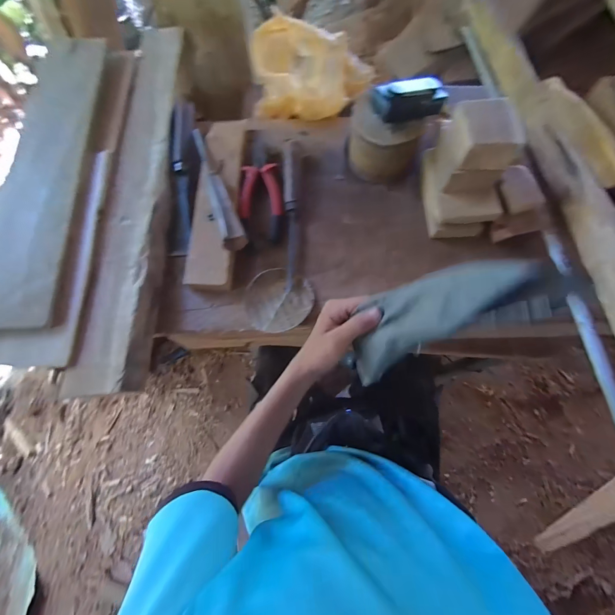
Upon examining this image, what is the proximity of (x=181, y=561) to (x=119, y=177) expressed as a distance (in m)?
0.48

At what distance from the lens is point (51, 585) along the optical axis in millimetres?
1067

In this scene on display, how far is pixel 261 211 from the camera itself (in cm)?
45.1

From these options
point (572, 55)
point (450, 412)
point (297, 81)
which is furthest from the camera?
point (572, 55)

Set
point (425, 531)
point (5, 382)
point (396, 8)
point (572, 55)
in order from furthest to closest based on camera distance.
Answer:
point (5, 382), point (396, 8), point (572, 55), point (425, 531)

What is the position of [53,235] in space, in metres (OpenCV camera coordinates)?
(-0.335, -0.095, 0.401)

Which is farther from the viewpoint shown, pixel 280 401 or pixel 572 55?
pixel 572 55

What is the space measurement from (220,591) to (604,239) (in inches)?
21.78

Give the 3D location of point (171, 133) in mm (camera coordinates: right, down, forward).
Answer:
(-215, -274, 479)

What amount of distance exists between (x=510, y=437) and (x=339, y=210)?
1033 mm

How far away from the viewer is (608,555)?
3.013 ft

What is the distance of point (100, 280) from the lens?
39.9cm

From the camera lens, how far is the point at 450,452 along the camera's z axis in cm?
103.1

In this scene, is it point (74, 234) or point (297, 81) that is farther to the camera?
point (297, 81)

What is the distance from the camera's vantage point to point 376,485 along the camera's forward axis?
1.117ft

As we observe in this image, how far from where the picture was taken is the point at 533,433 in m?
1.03

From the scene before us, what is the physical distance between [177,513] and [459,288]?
0.981 ft

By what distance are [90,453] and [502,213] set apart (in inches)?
59.86

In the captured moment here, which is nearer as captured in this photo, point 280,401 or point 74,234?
point 280,401

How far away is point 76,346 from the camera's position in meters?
0.37

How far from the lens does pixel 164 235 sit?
1.448ft

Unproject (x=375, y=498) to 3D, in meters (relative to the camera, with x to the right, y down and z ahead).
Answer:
(0.071, 0.199, 0.316)

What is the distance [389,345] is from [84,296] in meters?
0.38
